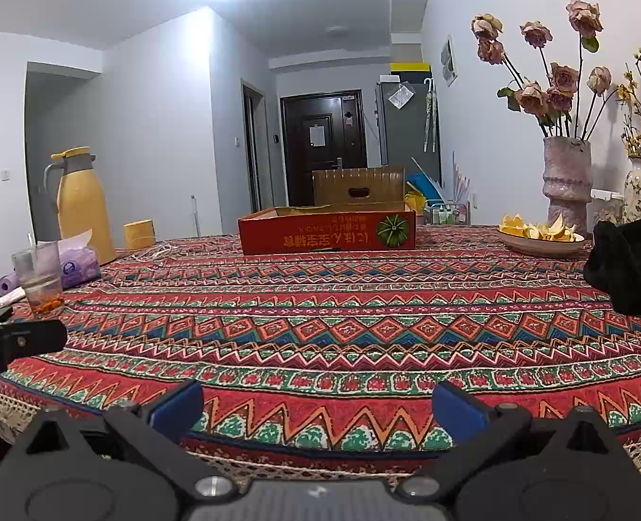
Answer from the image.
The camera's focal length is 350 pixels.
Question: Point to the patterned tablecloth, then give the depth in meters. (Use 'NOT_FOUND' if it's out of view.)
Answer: (341,319), 0.34 metres

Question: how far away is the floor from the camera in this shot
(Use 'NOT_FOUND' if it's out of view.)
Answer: NOT_FOUND

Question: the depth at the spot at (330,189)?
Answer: 1.50 metres

